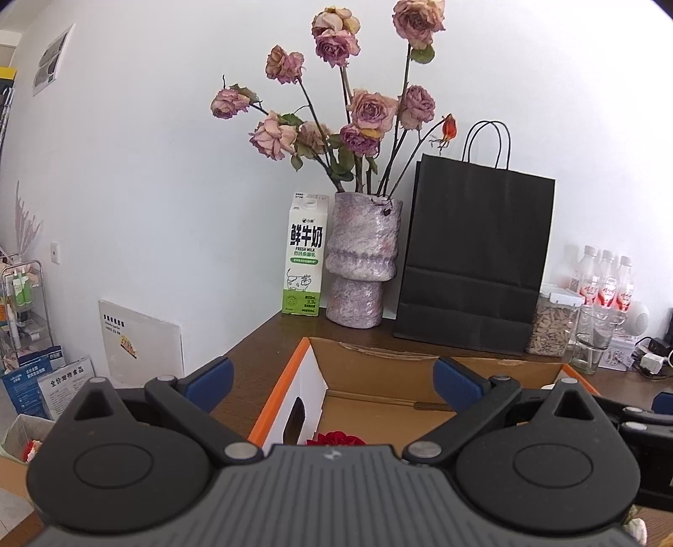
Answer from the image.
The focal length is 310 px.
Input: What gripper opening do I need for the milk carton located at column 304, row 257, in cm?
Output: approx. 7.1 cm
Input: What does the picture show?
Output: A black gripper with blue pads is in front of an open cardboard box, with a vase of dried-looking pink flowers, a carton and a black paper bag on a brown surface behind it.
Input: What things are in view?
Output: A vase of flowers, a milk carton, a black paper bag, plastic bottles, a clear container, an open cardboard box and a gripper.
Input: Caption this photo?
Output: Gripper facing a cluttered countertop
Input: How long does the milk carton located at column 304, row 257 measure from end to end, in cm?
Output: approx. 23.5 cm
